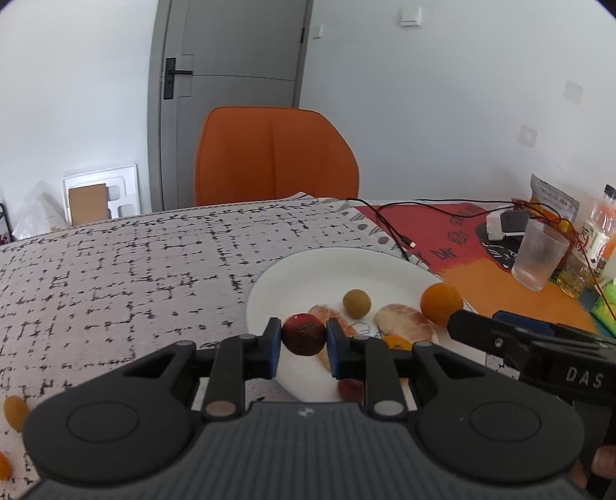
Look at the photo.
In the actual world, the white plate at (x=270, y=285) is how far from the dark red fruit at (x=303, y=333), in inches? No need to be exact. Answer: 5 inches
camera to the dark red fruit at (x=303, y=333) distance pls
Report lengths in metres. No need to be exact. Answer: 0.13 metres
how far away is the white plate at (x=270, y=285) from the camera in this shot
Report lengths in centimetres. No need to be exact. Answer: 25 centimetres
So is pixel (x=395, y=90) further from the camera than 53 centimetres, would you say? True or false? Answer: true
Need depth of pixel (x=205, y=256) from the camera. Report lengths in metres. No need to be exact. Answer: 0.32 metres
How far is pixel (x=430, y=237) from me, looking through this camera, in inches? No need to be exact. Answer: 19 inches
